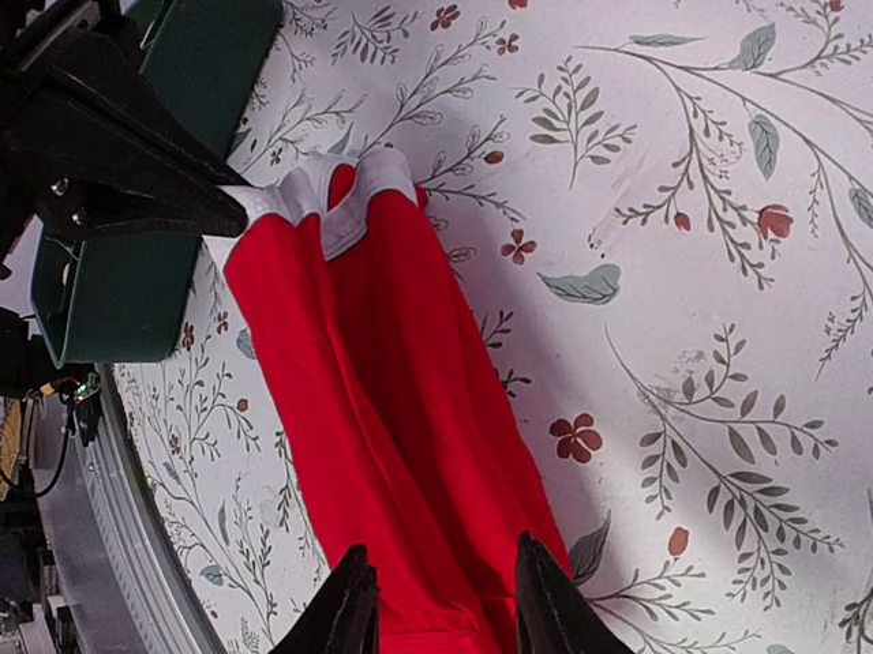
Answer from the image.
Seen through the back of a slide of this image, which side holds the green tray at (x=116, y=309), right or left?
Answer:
right
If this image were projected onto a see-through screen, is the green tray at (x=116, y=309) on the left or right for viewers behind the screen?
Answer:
right
